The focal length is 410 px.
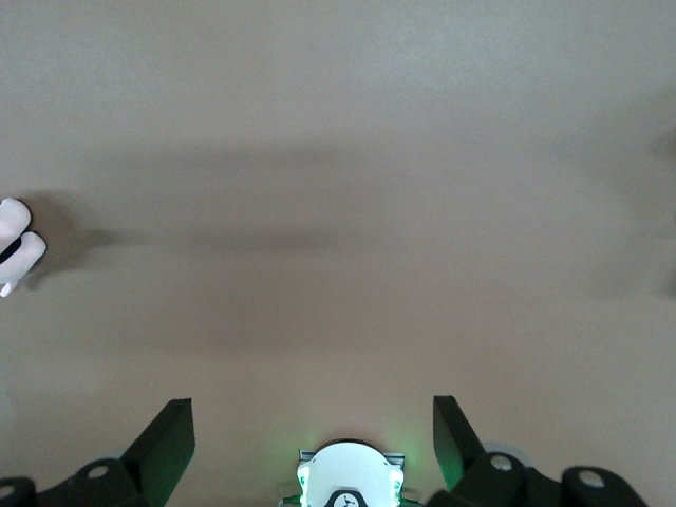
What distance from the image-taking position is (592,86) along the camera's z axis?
0.483m

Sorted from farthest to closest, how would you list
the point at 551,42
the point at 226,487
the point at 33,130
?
1. the point at 226,487
2. the point at 33,130
3. the point at 551,42

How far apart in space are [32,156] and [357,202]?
45.1cm

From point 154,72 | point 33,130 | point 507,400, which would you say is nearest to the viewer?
point 154,72

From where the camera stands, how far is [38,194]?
576mm

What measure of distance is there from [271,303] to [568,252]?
0.429 m

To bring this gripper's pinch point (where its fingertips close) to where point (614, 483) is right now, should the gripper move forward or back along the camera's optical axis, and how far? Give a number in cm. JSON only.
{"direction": "back", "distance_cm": 7.1}

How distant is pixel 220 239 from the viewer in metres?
0.584

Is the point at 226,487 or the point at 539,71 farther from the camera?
the point at 226,487

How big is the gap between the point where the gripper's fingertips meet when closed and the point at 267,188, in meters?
0.427

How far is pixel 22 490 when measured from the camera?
3.78 inches

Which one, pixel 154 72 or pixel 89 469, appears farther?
pixel 154 72

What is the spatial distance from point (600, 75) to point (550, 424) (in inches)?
20.78

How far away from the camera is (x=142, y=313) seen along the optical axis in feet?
2.092

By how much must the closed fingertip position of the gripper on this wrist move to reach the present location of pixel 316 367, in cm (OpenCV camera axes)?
(-2.8, 12.0, 49.1)

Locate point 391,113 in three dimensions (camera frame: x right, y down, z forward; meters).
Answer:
(0.063, -0.177, 0.509)

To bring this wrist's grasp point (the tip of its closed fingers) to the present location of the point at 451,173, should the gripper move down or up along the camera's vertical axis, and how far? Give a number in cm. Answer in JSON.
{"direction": "up", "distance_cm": 16.6}

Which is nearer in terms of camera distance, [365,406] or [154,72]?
[154,72]

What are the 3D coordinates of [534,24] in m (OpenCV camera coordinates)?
(0.223, -0.265, 0.465)

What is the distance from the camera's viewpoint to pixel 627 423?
0.658 metres

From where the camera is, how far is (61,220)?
1.930 feet

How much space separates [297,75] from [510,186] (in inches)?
12.07

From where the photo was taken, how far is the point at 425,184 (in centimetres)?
53.9

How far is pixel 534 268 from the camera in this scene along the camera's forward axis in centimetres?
57.2

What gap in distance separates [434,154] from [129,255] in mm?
459

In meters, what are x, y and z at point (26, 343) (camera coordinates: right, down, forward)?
(-0.521, 0.147, 0.672)

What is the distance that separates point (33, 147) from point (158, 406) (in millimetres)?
449
